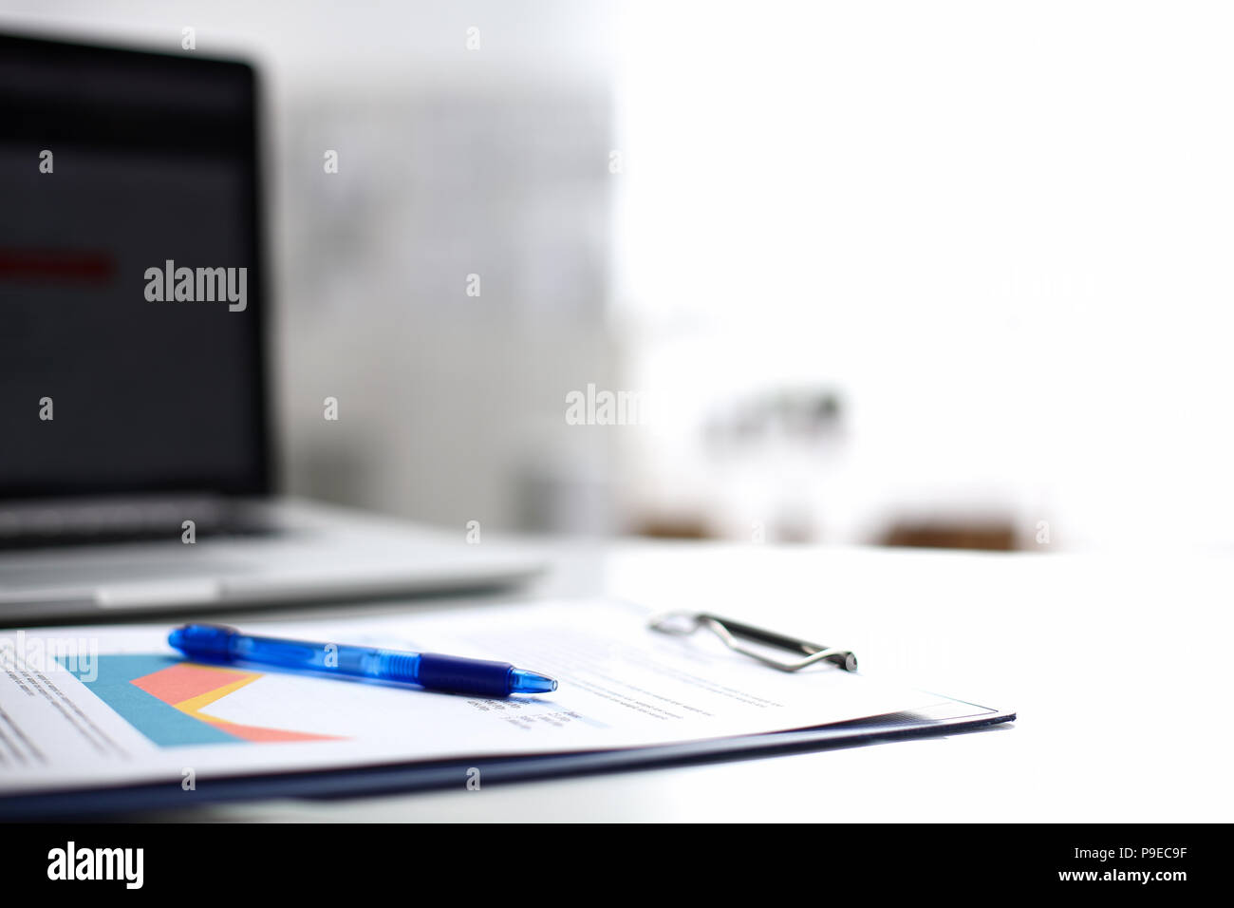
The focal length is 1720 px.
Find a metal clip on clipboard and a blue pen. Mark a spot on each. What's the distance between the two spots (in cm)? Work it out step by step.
Metal clip on clipboard: pixel (759, 636), depth ≈ 59.3 cm
Blue pen: pixel (359, 661), depth ≈ 54.7 cm
Difference across the image ≈ 13.1 cm
Depth difference = 59.3 − 54.7 = 4.6 cm
Distance = √(difference across the image² + depth difference²) = √(13.1² + 4.6²) = 13.9 cm
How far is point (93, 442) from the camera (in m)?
0.836
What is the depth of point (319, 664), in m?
0.553
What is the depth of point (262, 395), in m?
0.883
